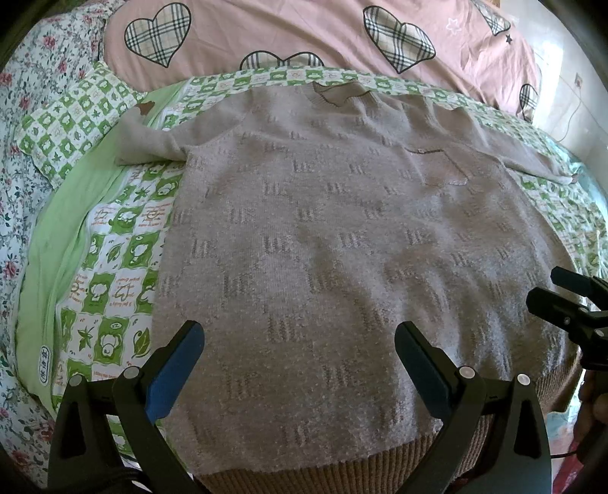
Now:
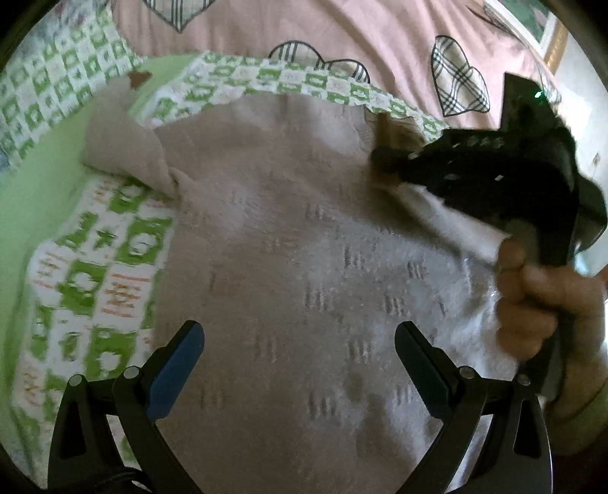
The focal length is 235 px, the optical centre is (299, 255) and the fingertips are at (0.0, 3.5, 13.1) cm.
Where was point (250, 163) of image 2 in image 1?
[229, 132]
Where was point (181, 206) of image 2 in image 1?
[187, 158]
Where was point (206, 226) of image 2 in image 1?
[203, 165]
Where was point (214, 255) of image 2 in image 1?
[208, 179]
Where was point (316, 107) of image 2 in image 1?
[272, 91]
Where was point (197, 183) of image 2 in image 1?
[196, 146]
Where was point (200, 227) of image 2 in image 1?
[199, 165]
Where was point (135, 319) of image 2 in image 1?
[160, 224]
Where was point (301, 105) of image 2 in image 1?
[262, 93]
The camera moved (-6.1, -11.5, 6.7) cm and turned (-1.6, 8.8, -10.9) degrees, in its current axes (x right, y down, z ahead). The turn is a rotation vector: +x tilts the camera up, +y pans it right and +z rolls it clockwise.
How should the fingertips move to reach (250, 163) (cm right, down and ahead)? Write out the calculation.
In image 1: (229, 132)
Lens distortion: too large to triangulate
Depth ~ 20.0 cm
Right of the camera ~ -4.5 cm
Down from the camera ~ -8.4 cm
Offset = (right, down, depth) - fingertips = (-4.5, -8.4, 20.0) - (0.0, 3.5, 13.1) = (-4.5, -11.9, 6.9) cm
Between the fingers? no
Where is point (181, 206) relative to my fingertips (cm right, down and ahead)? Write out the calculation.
In image 1: (187, 158)
Lens distortion: too large to triangulate
Depth ~ 15.0 cm
Right of the camera ~ -8.4 cm
Down from the camera ~ -3.5 cm
Offset = (right, down, depth) - fingertips = (-8.4, -3.5, 15.0) - (0.0, 3.5, 13.1) = (-8.4, -7.0, 1.9) cm
Between the fingers? no
